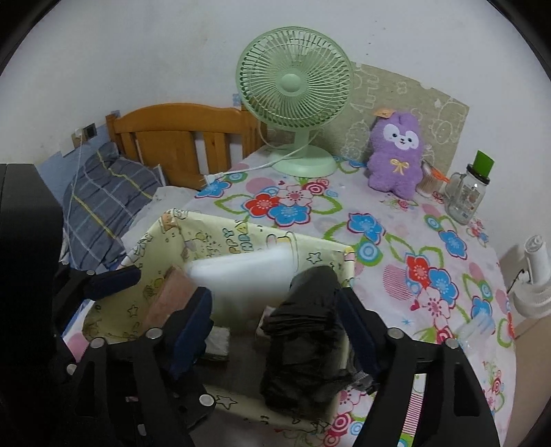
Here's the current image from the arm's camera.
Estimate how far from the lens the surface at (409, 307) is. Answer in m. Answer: about 0.234m
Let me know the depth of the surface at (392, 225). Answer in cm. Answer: about 35.6cm
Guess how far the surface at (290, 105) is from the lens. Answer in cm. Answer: about 32.4cm
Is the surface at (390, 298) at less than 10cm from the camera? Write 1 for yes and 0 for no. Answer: 0
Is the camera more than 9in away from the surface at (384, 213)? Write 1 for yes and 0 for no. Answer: 1
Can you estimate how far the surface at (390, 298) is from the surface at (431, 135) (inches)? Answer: about 18.3in
